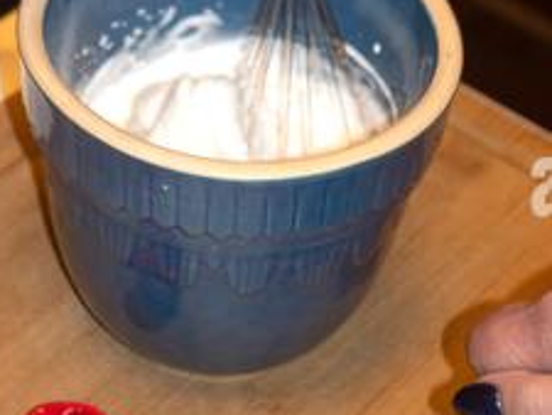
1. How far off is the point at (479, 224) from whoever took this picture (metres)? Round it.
about 0.98 metres
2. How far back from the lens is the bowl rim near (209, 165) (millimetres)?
about 839 millimetres
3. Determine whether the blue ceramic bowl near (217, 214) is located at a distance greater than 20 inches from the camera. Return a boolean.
true
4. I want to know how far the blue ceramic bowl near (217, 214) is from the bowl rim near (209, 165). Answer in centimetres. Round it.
about 2 centimetres
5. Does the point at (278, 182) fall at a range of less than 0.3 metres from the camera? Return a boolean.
false
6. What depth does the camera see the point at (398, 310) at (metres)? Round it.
about 0.95 metres
